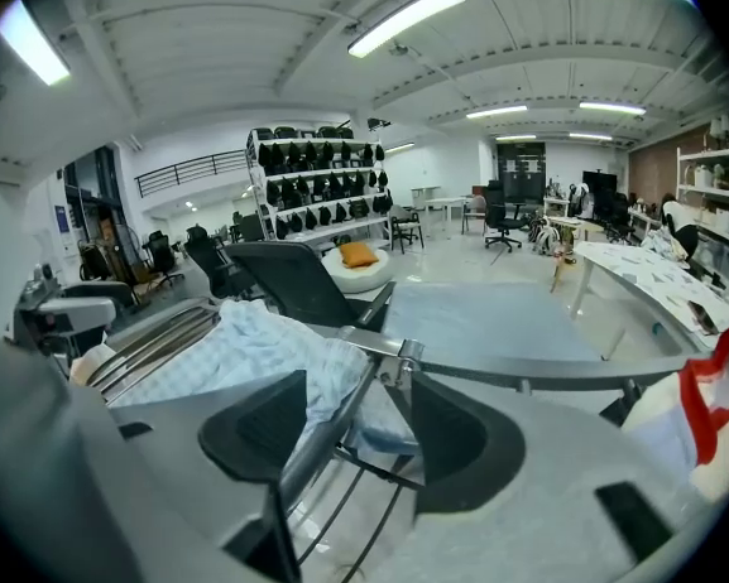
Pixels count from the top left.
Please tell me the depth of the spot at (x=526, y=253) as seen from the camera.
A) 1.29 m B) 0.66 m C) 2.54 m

C

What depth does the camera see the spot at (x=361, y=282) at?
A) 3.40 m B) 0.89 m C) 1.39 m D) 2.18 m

D

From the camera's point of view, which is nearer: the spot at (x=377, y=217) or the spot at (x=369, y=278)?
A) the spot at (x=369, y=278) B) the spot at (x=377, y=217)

A

